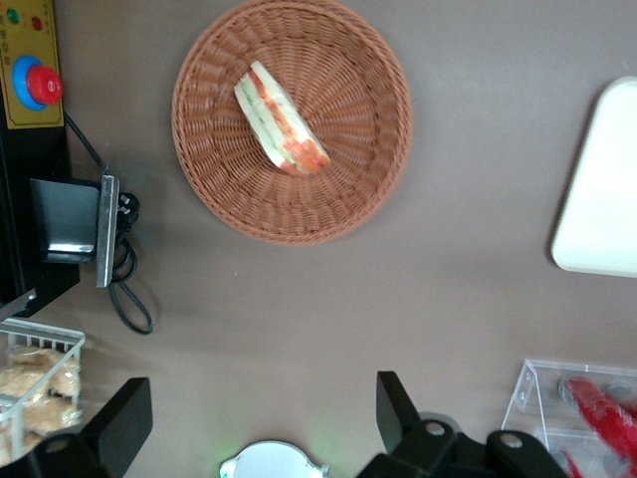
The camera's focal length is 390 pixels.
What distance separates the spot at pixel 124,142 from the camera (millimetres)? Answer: Around 531 mm.
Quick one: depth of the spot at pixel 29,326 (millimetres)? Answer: Somewhere near 608 mm.
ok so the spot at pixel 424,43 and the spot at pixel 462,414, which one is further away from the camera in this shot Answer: Farther: the spot at pixel 462,414
